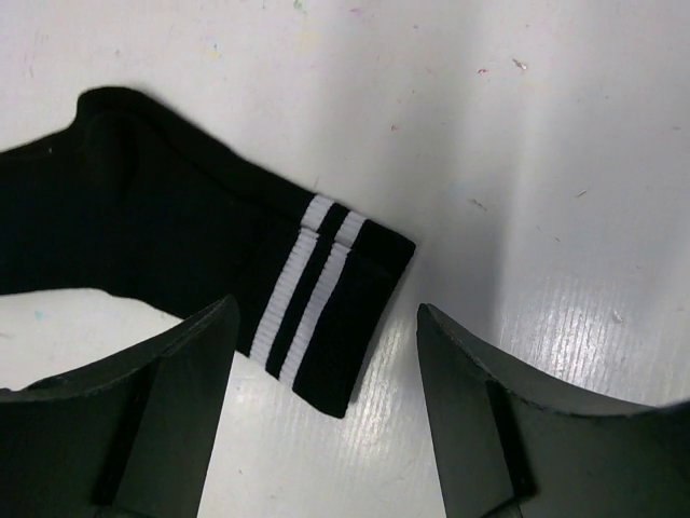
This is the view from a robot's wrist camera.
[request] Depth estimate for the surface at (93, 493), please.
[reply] 0.070 m
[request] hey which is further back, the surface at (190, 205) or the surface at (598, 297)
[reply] the surface at (190, 205)
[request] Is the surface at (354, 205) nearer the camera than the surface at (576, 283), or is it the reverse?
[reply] the surface at (576, 283)
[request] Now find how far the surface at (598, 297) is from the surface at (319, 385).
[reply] 0.122 m
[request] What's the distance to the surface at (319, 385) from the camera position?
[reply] 0.192 m
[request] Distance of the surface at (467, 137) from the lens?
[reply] 0.178 m
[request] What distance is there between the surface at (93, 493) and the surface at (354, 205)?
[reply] 0.147 m
